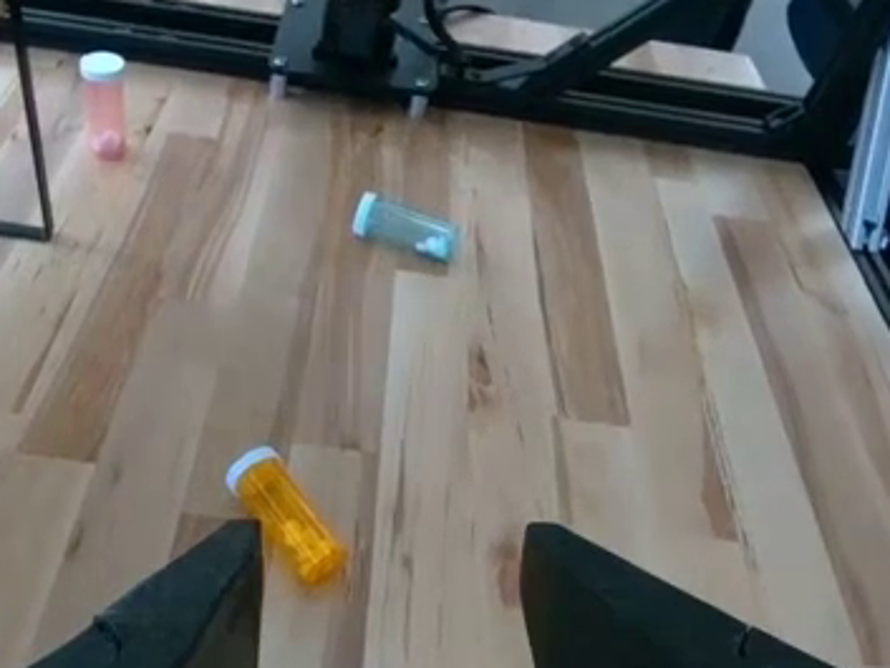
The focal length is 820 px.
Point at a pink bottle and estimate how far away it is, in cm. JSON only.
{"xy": [102, 64], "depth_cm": 49.4}
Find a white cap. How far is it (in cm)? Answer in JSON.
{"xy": [263, 452], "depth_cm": 35.9}
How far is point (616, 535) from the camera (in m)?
0.380
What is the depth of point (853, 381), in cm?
46.8
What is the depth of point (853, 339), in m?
0.491
